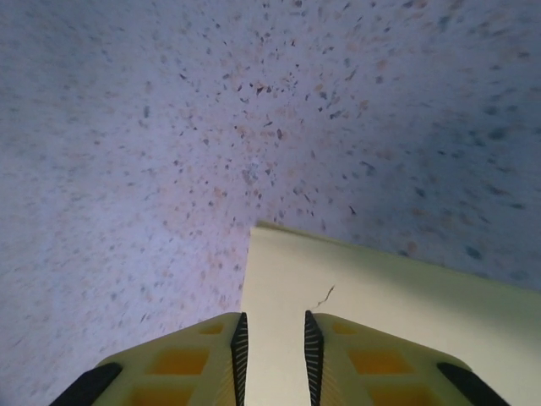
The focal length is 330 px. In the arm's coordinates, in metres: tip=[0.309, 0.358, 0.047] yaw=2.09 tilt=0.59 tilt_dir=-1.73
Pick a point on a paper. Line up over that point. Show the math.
Paper: at (380, 321)
Where the gripper would land: (321, 289)
Gap right in the image ≈ 0.021 m
Gap up in the image ≈ -0.009 m
Image right, in the arm's axes = (cos(yaw), sin(yaw)) = (cos(2.09), sin(2.09)) = (-0.496, 0.868)
Image up, in the arm's axes = (-sin(yaw), cos(yaw)) = (-0.868, -0.496)
Move = gap right * image right + gap up * image up = 0.021 * (-0.496, 0.868) + (-0.009) * (-0.868, -0.496) = (-0.003, 0.023) m
New position = tip + move = (0.309, 0.358) + (-0.003, 0.023) = (0.306, 0.381) m
Distance to move = sqrt((-0.003)^2 + 0.023^2) = 0.023 m
Lined up before moving (within 0.02 m)? 0.023 >= 0.02, so no
